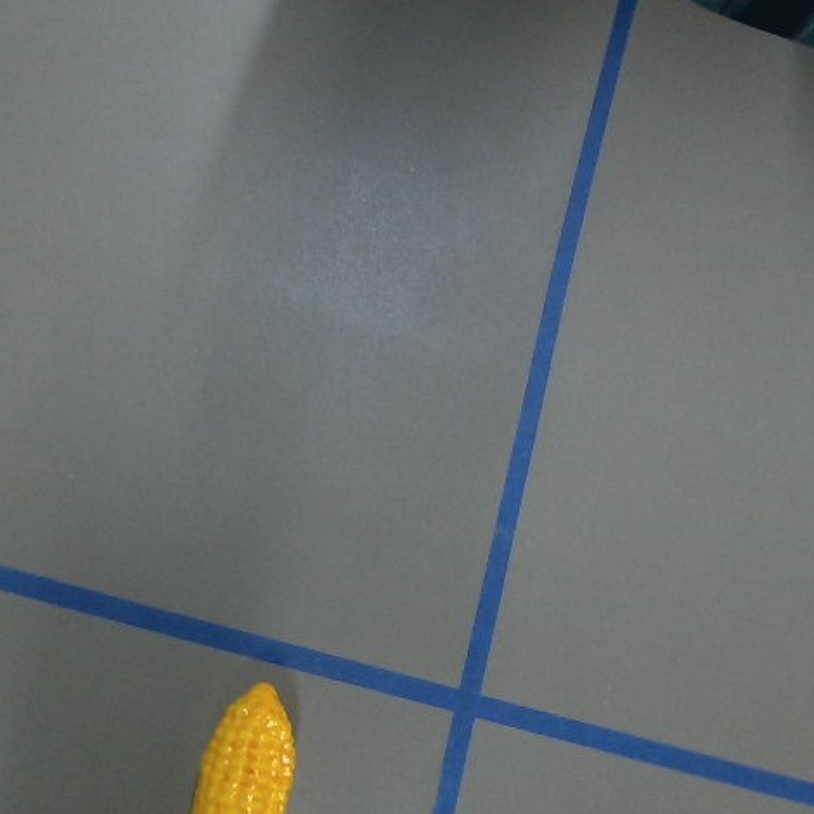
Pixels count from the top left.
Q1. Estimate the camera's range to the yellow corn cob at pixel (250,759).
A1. I'd estimate 0.311 meters.

